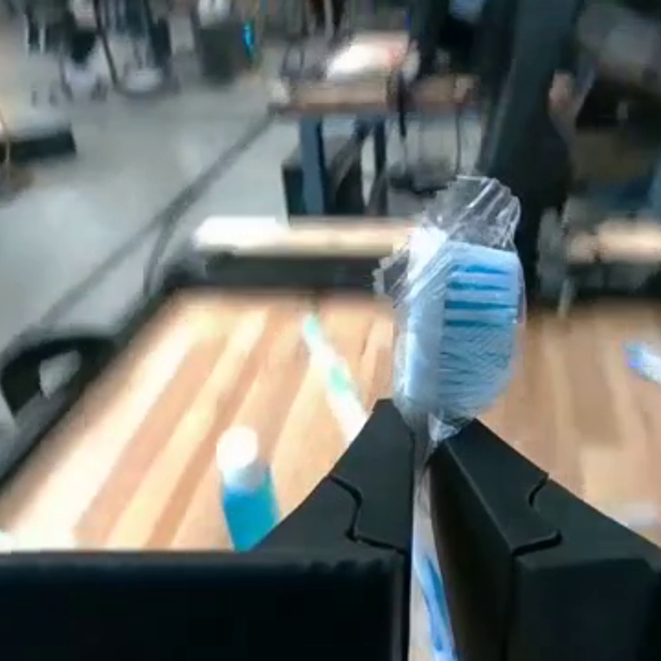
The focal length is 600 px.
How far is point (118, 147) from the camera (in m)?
4.312
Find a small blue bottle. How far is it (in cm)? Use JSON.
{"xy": [246, 483], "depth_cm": 32.7}
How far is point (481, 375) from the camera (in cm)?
9.4
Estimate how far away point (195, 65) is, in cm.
531.8
